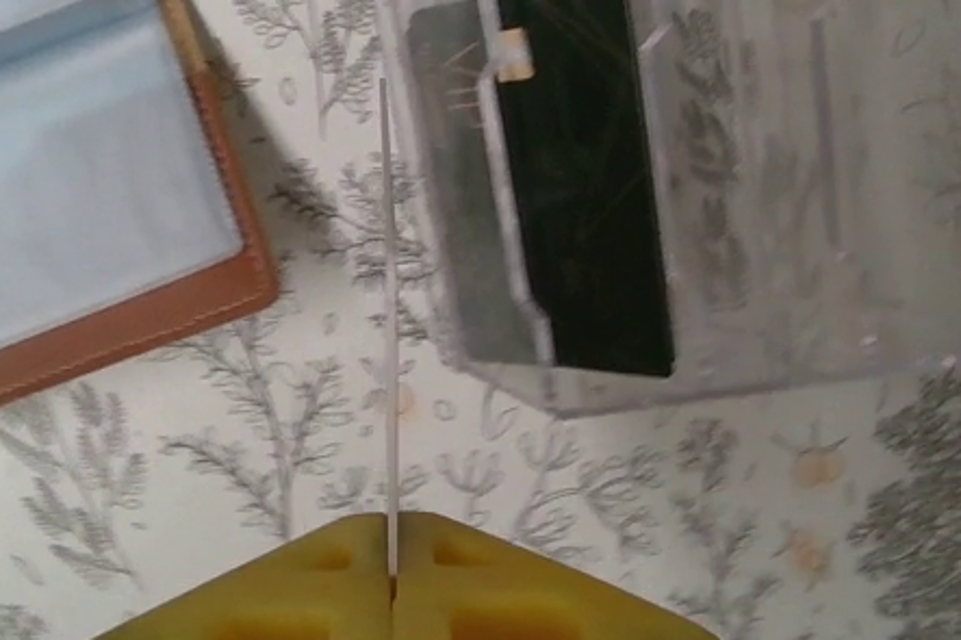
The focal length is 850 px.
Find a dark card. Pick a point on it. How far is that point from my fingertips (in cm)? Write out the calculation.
Where the fingertips would meet: pixel (390, 556), depth ~ 9.3 cm
Dark card: pixel (569, 109), depth ~ 17.8 cm
Forward = object depth - fingertip depth = 17.8 - 9.3 = 8.5 cm
Right of the fingertips ~ 3.9 cm
Down from the fingertips ~ -6.2 cm
Straight-line distance = sqrt(forward**2 + right**2 + down**2) = sqrt(8.5**2 + 3.9**2 + (-6.2)**2) = 11.2 cm
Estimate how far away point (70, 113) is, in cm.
19.6
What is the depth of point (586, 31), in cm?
17.2
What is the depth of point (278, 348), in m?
0.225
